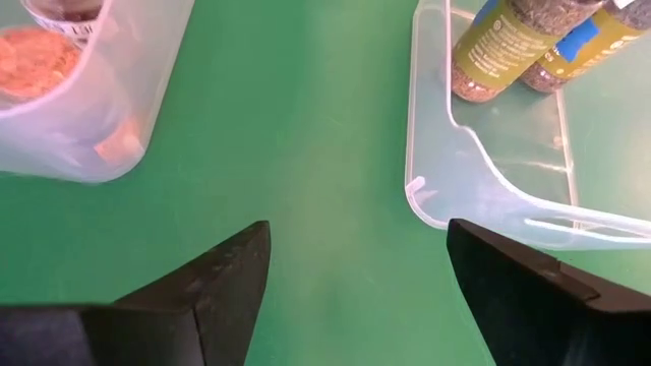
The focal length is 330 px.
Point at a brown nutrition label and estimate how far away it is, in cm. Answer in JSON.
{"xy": [500, 46], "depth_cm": 18.3}
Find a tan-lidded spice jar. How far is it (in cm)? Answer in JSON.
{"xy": [519, 26], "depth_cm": 17.0}
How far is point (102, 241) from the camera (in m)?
0.162
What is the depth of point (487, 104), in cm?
23.6
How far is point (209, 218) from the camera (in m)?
0.176
